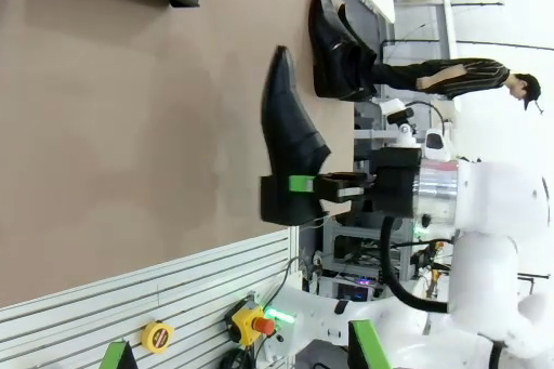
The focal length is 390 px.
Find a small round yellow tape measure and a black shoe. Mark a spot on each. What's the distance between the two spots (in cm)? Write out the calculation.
Small round yellow tape measure: at (156, 335), depth: about 72.5 cm
Black shoe: at (334, 49), depth: about 79.5 cm
Difference across the image: about 70.9 cm
Depth difference = 79.5 - 72.5 = 7.0 cm
Distance = sqrt(difference across the image^2 + depth difference^2) = sqrt(70.9^2 + 7.0^2) = 71.2 cm
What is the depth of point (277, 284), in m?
1.078
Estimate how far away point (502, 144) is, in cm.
320.9
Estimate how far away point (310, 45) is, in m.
0.816
